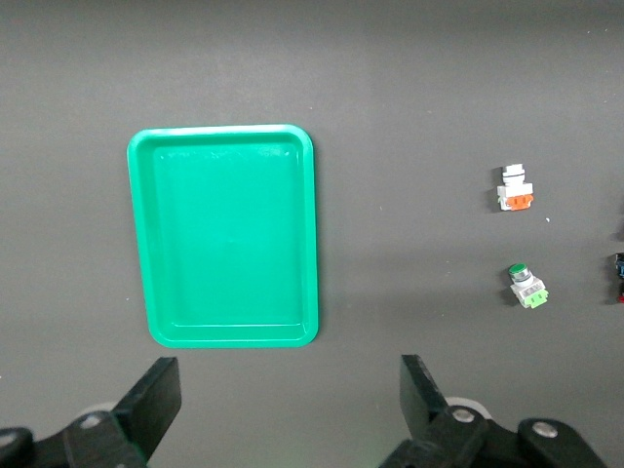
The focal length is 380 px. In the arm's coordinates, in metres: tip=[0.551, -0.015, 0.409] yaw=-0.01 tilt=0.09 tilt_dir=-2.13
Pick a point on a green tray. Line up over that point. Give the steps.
Green tray: pixel (309, 234)
Going straight down, the gripper lands at: (321, 233)
Offset right in the picture: about -0.015 m
Offset up in the picture: about 0.004 m
Picture right, in the arm's axes = (cos(yaw), sin(yaw)) = (cos(-0.01), sin(-0.01)) = (1.000, -0.010)
Picture up, in the arm's axes = (-sin(yaw), cos(yaw)) = (0.010, 1.000)
Move = offset right * picture right + offset up * picture up = -0.015 * (1.000, -0.010) + 0.004 * (0.010, 1.000) = (-0.015, 0.004) m
New position = tip + move = (0.551, -0.015) + (-0.015, 0.004) = (0.536, -0.011) m
Distance to move = sqrt((-0.015)^2 + 0.004^2) = 0.016 m
Already lined up (within 0.02 m)? 0.016 < 0.02, so yes
